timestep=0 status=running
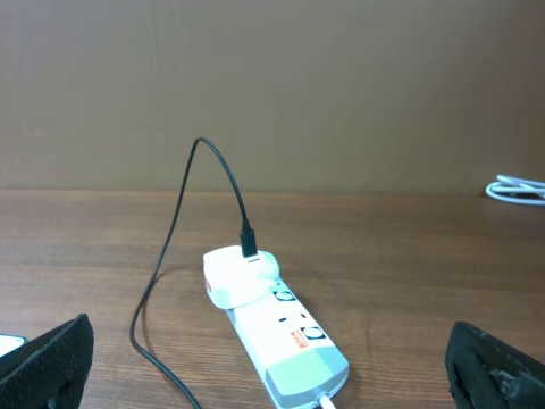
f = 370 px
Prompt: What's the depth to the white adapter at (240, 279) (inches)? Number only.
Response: 13.2

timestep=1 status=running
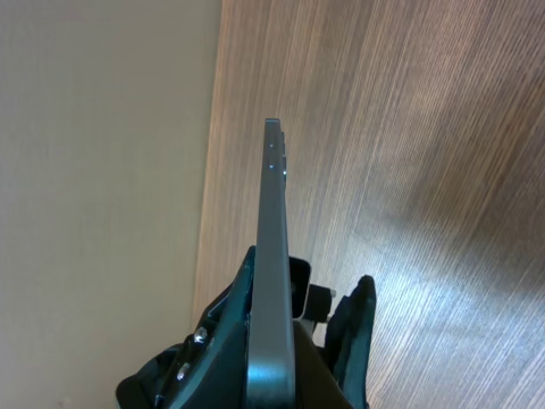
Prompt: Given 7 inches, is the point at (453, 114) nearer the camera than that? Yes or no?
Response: No.

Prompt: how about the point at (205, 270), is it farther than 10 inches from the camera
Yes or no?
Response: Yes.

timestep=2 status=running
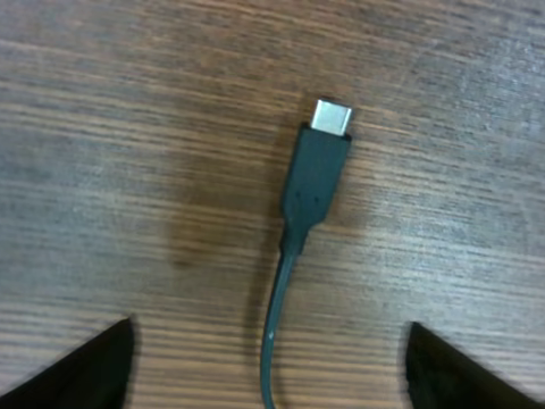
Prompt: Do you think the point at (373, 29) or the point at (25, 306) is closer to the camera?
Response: point at (373, 29)

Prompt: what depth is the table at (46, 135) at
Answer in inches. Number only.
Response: 3.3

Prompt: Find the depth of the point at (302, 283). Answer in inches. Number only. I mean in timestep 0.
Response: 16.4

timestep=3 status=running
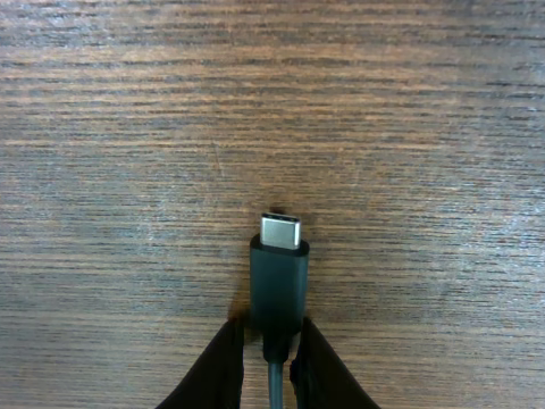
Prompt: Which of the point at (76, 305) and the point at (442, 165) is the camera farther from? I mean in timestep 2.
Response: point at (76, 305)

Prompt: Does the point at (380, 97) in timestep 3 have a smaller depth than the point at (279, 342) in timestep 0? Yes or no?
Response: Yes.

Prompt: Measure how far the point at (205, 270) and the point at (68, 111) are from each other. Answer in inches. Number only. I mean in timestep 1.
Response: 14.2

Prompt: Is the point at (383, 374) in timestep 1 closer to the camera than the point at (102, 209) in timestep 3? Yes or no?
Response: No.

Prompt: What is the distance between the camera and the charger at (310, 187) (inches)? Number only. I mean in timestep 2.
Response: 3.4

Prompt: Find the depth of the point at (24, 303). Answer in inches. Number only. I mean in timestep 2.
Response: 4.4

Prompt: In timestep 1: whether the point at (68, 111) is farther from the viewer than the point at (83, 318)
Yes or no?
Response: No.

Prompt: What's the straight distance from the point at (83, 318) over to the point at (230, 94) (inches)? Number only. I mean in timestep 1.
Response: 16.4

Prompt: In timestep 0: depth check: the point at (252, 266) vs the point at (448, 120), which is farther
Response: point at (448, 120)

